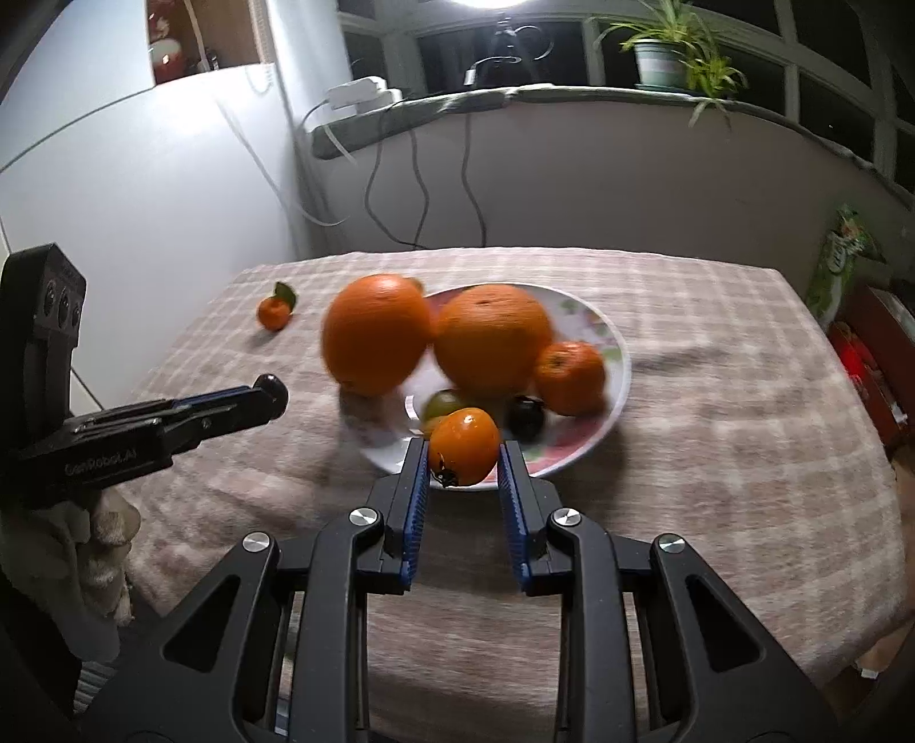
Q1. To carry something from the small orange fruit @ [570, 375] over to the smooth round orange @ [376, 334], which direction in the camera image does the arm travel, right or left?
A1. left

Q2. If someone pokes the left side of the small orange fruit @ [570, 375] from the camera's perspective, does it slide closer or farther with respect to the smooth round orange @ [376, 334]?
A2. farther

